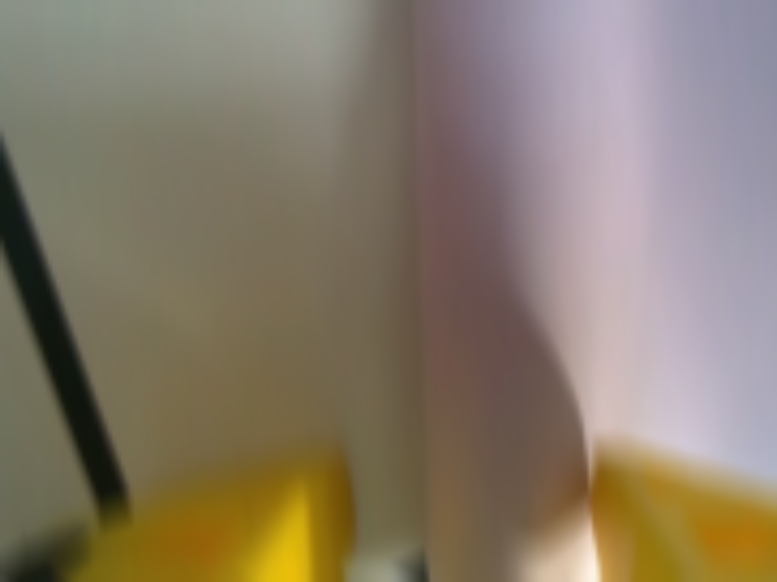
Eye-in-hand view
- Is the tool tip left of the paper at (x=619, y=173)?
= Yes
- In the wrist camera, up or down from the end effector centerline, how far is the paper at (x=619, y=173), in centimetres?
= 4.0 up
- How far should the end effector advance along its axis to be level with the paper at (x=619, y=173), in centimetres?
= 3.2
